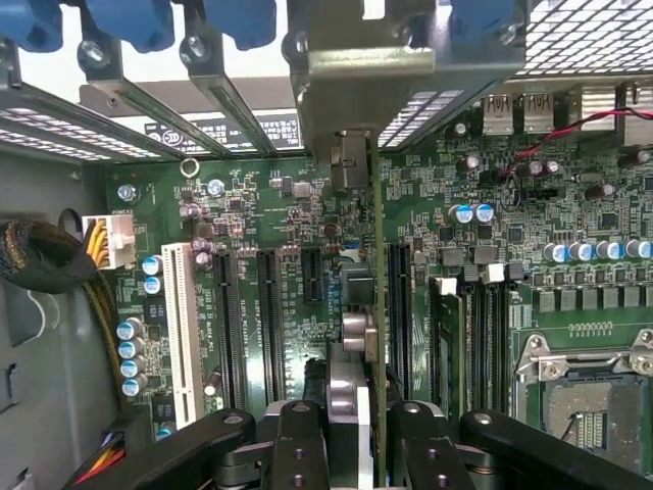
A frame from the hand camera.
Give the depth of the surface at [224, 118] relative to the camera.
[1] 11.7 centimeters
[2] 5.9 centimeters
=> 1
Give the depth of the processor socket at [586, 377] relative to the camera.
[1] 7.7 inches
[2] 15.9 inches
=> 1
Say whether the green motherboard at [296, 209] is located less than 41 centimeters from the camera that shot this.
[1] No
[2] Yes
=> 2
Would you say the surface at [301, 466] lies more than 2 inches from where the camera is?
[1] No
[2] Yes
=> 2
